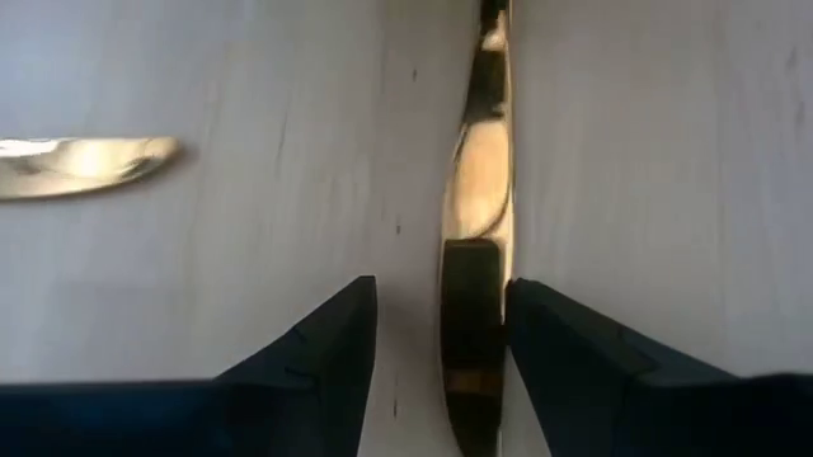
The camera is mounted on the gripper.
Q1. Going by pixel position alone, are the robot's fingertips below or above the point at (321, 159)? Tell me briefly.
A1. The robot's fingertips appear below the point at (321, 159) in the image.

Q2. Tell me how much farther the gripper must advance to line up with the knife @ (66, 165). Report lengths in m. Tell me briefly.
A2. Around 0.019m forward.

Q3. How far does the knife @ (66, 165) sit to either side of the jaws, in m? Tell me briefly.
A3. Best guess: 0.107m to the left.

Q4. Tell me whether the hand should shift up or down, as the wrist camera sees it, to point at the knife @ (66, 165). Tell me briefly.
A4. Go up to aim at the knife @ (66, 165).

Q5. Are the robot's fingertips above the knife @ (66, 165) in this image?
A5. No.

